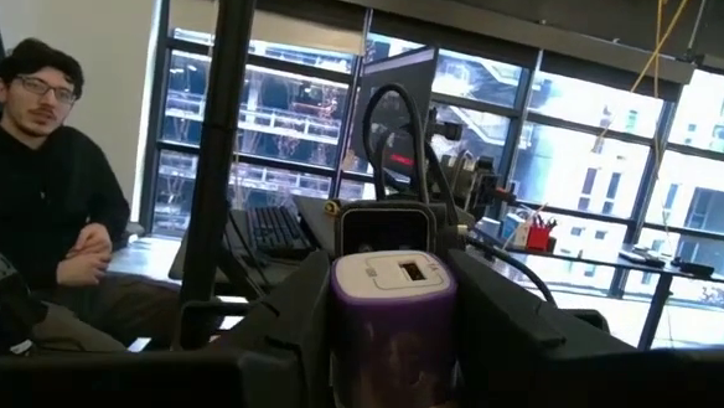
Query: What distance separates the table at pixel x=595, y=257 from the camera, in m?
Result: 2.28 m.
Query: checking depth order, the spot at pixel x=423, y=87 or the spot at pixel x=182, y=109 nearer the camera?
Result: The spot at pixel x=423, y=87.
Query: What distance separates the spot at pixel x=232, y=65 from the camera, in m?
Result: 0.49 m.
